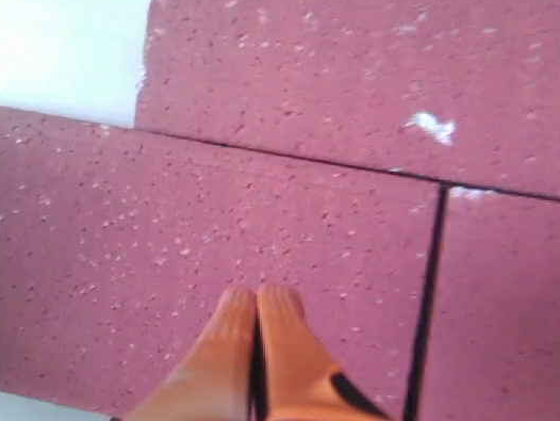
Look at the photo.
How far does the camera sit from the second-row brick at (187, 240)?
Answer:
21.0 cm
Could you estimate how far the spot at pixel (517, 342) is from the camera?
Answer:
20.4 cm
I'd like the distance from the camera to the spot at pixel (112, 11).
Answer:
25.2 cm
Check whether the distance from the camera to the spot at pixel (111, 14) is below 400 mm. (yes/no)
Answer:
yes
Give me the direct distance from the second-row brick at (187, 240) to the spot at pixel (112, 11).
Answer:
12.6 cm
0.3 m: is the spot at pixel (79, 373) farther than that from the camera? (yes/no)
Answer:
no
